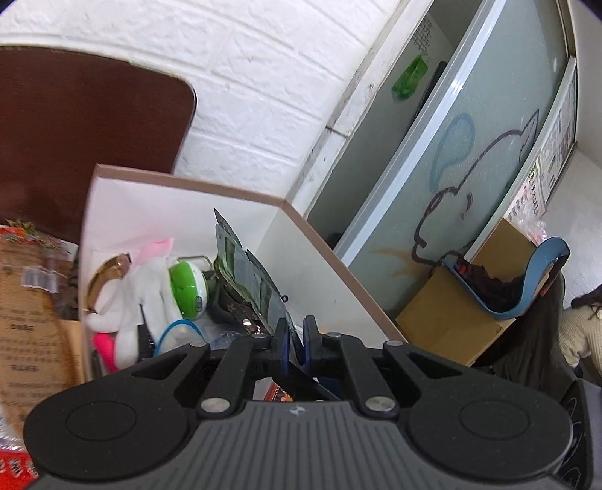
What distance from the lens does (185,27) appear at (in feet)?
0.726

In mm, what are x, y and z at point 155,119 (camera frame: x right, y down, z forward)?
(-149, -143, 243)

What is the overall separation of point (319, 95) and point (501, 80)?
21.27 inches

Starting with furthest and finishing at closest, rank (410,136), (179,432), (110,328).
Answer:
1. (410,136)
2. (110,328)
3. (179,432)

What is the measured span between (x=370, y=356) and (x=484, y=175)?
0.894 m

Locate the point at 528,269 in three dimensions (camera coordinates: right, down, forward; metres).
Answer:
(0.590, 0.035, 0.532)

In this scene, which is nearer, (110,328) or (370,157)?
(110,328)

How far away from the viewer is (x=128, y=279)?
9.36 inches

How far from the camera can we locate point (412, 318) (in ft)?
2.986

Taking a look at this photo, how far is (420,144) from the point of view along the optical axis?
468mm

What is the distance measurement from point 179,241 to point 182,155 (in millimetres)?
114

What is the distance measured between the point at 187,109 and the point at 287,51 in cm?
16.1

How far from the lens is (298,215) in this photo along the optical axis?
37.6cm

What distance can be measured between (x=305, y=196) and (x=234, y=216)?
13.8 centimetres

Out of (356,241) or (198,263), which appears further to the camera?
(356,241)

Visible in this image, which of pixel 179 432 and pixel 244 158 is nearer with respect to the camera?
pixel 179 432

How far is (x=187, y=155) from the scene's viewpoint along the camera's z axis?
336mm

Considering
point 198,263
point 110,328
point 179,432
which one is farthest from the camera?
point 198,263

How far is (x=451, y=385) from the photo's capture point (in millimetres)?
61

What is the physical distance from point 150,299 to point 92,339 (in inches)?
2.59

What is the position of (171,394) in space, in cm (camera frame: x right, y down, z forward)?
(-3.2, 3.6, 6.0)

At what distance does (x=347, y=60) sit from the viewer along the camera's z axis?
34.1 cm

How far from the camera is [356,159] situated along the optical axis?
1.627m
